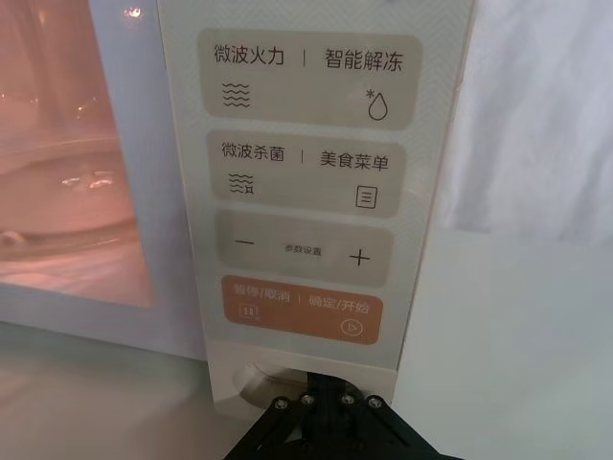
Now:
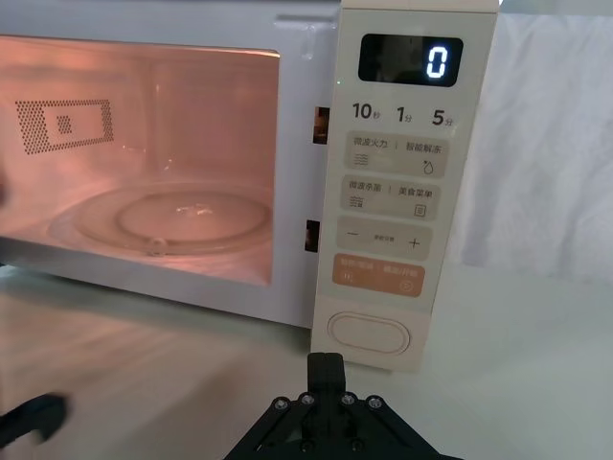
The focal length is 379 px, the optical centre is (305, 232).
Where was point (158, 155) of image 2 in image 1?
[60, 105]
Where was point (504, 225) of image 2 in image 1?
[508, 175]
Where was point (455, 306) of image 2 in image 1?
[444, 297]
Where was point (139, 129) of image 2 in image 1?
[22, 70]
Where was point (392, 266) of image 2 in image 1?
[323, 297]
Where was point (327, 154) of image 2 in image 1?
[169, 87]
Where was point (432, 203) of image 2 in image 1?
[389, 182]
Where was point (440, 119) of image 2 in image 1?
out of view
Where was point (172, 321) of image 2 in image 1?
[32, 356]
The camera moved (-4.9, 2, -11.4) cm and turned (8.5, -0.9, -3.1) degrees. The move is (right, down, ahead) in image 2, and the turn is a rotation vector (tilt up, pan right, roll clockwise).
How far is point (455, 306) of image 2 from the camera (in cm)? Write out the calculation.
In image 1: (444, 297)
Lens distortion: small
Corrected for the turn = (444, 297) rotated by (-8.5, 0.9, 3.1) degrees = (451, 365)
Shift in y = 365 - 306 = 59 px
Pixels from centre = 365 - 232 = 133 px
Depth = (focal length * move down - pixels from centre * move ahead) / shift = (379 * 2 - 133 * (-11.4)) / 59 = (758 - (-1516.2)) / 59 = 2274.2 / 59 = 38.5 cm
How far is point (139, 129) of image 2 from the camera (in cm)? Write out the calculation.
In image 1: (22, 70)
Lens distortion: small
Corrected for the turn = (22, 70) rotated by (-8.5, 0.9, 3.1) degrees = (53, 121)
Shift in x = 53 - 139 = -86 px
Pixels from centre = 53 - 305 = -252 px
Depth = (focal length * move right - pixels from centre * move ahead) / shift = (379 * (-4.9) - (-252) * (-11.4)) / (-86) = (-1857.1 - 2872.8) / (-86) = -4729.9 / (-86) = 55.0 cm
